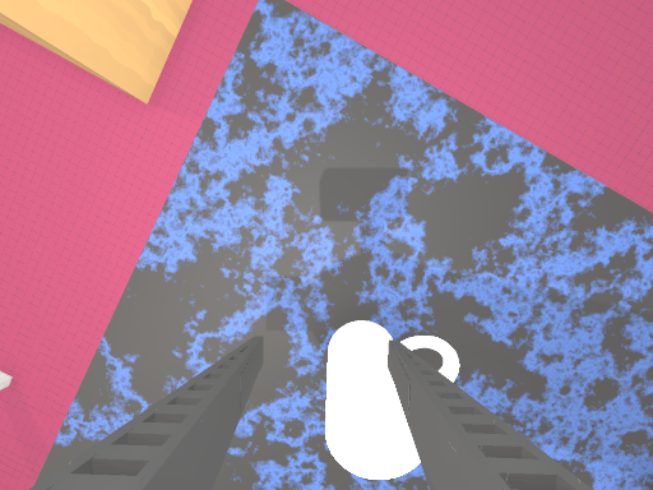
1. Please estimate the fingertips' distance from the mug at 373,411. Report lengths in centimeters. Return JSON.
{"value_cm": 10.9}
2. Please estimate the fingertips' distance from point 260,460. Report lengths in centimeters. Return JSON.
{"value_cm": 20.9}
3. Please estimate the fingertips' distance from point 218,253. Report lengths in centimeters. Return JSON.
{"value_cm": 14.6}
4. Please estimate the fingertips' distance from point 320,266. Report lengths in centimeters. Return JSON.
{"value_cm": 10.0}
